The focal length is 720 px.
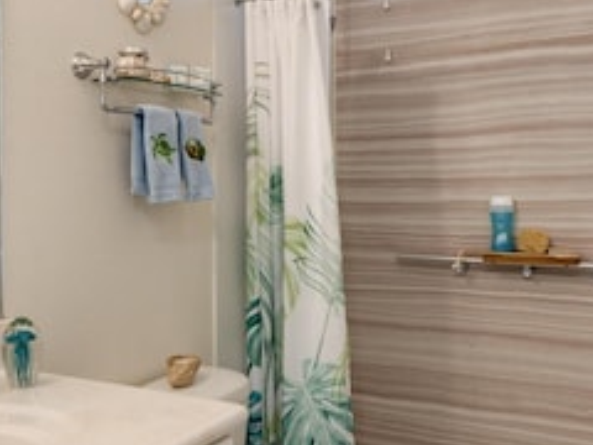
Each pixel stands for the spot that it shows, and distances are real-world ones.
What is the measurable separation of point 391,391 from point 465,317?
16.9 inches

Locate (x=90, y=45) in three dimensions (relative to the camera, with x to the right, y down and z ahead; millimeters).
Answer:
(-490, -417, 1650)

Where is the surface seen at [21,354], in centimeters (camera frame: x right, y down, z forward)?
(-54, 26, 136)

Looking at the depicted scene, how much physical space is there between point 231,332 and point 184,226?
39 cm

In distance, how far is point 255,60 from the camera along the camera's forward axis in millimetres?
2151

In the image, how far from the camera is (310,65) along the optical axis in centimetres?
212

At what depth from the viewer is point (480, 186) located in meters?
2.66

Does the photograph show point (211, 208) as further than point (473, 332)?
No

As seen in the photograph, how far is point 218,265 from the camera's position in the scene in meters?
2.14

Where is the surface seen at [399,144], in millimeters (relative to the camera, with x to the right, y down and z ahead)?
(387, -301, 2784)

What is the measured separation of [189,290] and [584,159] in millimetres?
1429

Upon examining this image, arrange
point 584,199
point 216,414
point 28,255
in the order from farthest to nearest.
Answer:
point 584,199 → point 28,255 → point 216,414

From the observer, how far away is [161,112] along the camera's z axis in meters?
1.74

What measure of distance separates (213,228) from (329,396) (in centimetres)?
59

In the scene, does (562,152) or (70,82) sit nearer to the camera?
(70,82)

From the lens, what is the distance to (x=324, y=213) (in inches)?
83.0

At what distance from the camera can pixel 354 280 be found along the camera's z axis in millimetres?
2889

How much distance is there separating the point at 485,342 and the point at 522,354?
132 millimetres

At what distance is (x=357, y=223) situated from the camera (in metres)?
2.88

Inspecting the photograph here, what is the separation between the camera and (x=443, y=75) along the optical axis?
2.70 m

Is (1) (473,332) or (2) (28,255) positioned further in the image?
(1) (473,332)

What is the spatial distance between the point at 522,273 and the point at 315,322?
92cm

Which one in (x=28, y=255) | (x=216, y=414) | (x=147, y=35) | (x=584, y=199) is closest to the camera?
(x=216, y=414)
